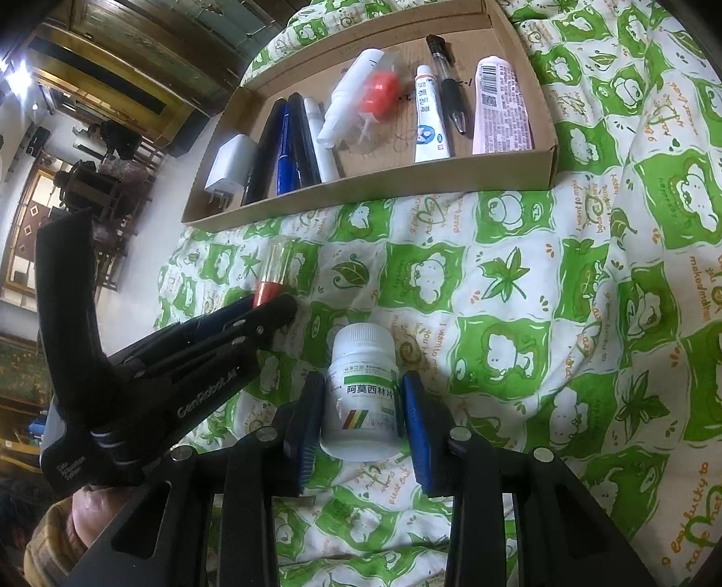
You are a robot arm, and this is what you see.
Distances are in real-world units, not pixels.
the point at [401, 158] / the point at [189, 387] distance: 0.170 m.
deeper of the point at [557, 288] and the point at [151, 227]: The point at [151, 227].
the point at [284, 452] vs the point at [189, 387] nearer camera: The point at [284, 452].
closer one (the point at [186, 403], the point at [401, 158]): The point at [186, 403].
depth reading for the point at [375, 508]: 0.121 m.
